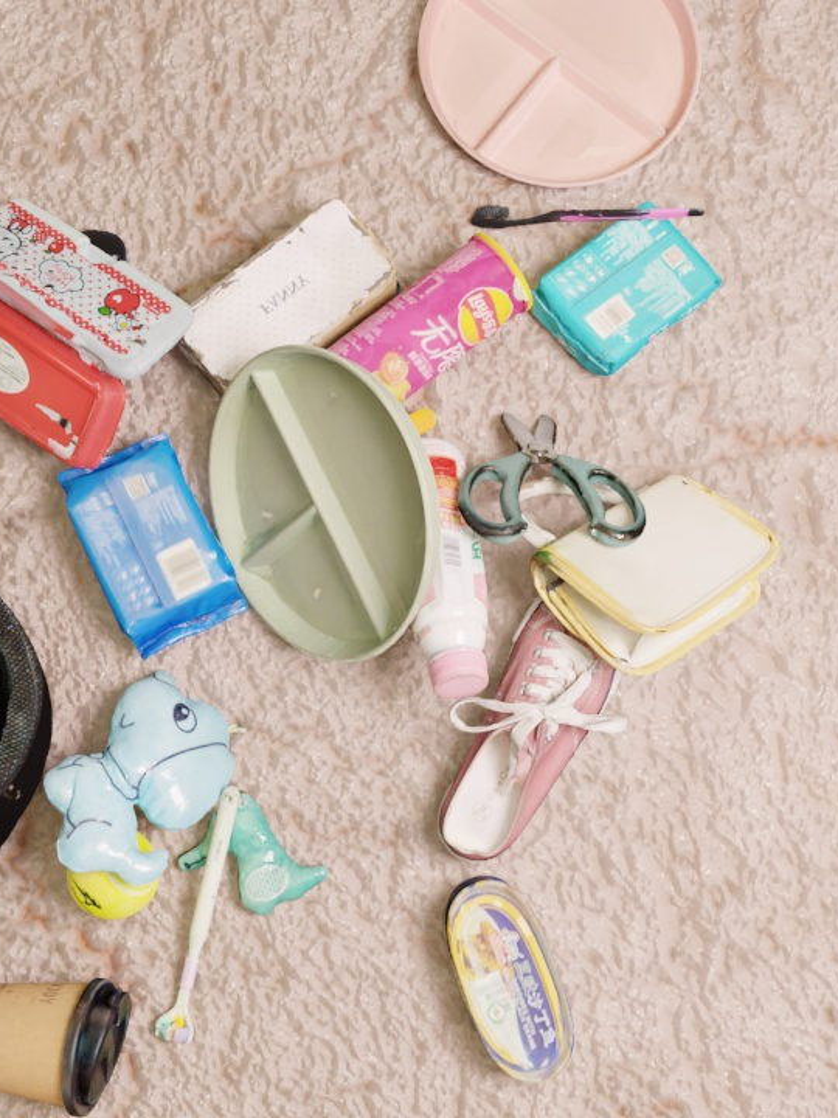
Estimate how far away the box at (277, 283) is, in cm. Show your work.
Edge pixels: (198, 368), (376, 237)
Actual size across the line of sight ≈ 17.0 cm
Apparent size = √((376 − 198)² + (368 − 237)²) = 221 px
Focal length ≈ 1420 px
Depth = focal length × actual size / apparent size = 1420 × 17.0 / 221 = 109.2 cm
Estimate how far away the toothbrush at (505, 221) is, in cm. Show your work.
Edge pixels: (471, 215), (702, 215)
Actual size across the line of sight ≈ 18.0 cm
Apparent size = 702 − 471 = 231 px
Depth = focal length × actual size / apparent size = 1420 × 18.0 / 231 = 110.6 cm
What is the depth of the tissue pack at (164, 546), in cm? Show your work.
Edge pixels: (108, 455), (194, 635)
Actual size across the line of sight ≈ 14.9 cm
Apparent size = √((194 − 108)² + (635 − 455)²) = 199 px
Depth = focal length × actual size / apparent size = 1420 × 14.9 / 199 = 106.3 cm
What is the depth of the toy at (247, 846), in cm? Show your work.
Edge pixels: (240, 796), (325, 878)
Actual size across the line of sight ≈ 8.7 cm
Apparent size = √((325 − 240)² + (878 − 796)²) = 118 px
Depth = focal length × actual size / apparent size = 1420 × 8.7 / 118 = 104.7 cm
